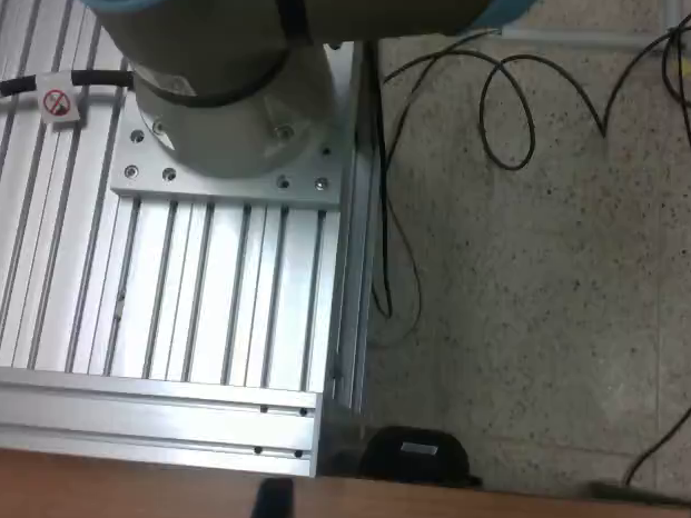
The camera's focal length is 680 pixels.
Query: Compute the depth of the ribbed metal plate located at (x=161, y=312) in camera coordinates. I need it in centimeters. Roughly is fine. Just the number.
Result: 55
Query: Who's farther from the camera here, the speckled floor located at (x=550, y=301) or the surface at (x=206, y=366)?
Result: speckled floor located at (x=550, y=301)
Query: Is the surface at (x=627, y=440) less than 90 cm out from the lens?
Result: no
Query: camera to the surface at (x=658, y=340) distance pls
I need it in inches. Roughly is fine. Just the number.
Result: 54
